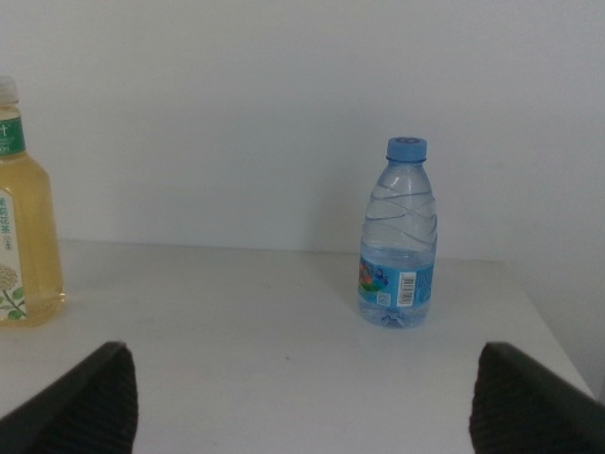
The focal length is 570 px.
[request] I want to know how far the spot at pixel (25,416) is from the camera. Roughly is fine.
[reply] I'd estimate 8cm.
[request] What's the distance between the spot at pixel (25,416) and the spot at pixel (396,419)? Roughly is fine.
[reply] Around 35cm, point to point.
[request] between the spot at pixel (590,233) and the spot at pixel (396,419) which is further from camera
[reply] The spot at pixel (590,233) is the more distant one.
